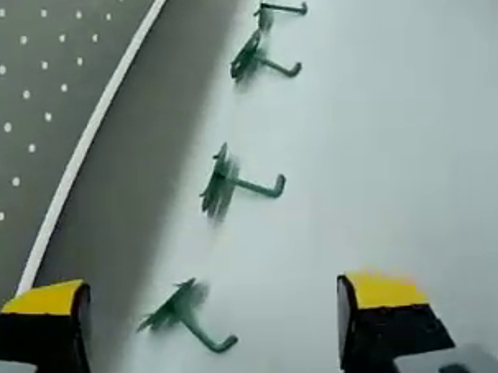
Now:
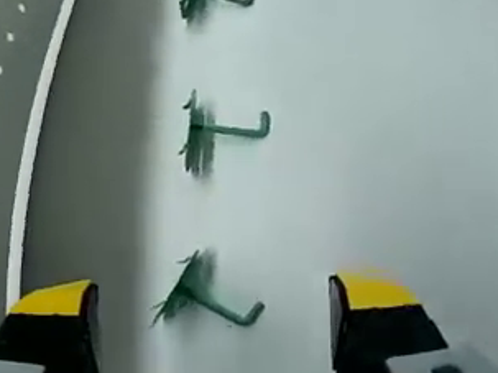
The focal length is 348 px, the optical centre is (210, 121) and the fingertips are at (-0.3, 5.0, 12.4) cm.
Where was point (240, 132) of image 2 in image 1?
[257, 188]
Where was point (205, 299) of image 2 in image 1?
[190, 321]
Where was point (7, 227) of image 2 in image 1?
[27, 251]
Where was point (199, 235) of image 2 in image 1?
[200, 269]
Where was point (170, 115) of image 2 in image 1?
[201, 160]
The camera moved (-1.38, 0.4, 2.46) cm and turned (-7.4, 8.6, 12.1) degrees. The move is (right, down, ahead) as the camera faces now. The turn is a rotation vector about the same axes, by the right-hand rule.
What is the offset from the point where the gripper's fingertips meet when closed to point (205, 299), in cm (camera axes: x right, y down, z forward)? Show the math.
Match in image 1: (190, 321)
Lens distortion: too large to triangulate
Depth ≈ 15.6 cm
Right of the camera ≈ -0.2 cm
Down from the camera ≈ 8.8 cm
Offset = (right, down, depth) − fingertips = (-0.2, 8.8, 15.6) − (-0.3, 5.0, 12.4) = (0.1, 3.8, 3.2) cm
Is that point where the fingertips would close? no
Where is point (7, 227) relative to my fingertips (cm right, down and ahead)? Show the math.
Match in image 1: (27, 251)
Lens distortion: too large to triangulate
Depth ≈ 18.2 cm
Right of the camera ≈ -12.6 cm
Down from the camera ≈ 6.6 cm
Offset = (right, down, depth) − fingertips = (-12.6, 6.6, 18.2) − (-0.3, 5.0, 12.4) = (-12.3, 1.6, 5.8) cm
Is that point where the fingertips would close? no
